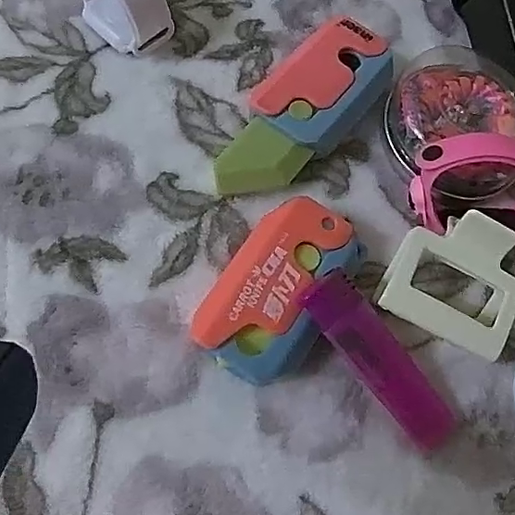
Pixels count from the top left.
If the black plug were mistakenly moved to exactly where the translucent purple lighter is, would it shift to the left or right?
left
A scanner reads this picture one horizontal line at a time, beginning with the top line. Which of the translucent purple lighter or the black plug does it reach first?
the black plug
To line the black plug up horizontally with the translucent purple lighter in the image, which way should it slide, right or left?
left
